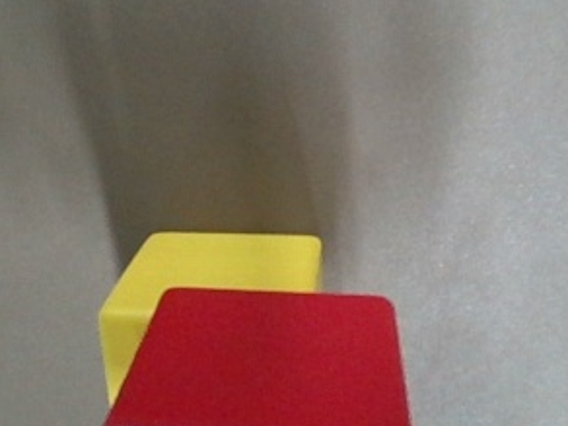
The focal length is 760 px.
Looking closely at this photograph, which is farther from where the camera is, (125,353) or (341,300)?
(125,353)

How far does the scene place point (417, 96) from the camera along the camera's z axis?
197 millimetres

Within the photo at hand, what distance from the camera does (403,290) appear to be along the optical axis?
217 millimetres

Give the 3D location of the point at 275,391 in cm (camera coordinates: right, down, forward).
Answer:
(-0.1, 3.0, 12.5)

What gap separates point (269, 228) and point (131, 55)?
0.194ft

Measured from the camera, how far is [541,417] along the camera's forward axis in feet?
0.743

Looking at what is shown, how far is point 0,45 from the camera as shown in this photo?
204 millimetres

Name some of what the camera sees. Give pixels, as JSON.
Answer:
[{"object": "yellow block", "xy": [214, 277]}]

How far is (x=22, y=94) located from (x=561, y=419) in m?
0.184

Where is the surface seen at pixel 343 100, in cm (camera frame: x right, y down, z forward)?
(1.6, -2.9, 20.0)

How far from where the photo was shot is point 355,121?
0.202 meters

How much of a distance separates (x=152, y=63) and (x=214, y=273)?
5.8 cm

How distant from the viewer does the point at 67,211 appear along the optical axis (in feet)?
0.718

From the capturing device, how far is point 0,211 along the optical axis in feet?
0.725

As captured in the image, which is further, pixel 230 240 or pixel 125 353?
pixel 230 240

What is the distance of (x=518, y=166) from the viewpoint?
201 millimetres

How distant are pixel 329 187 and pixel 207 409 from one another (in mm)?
99
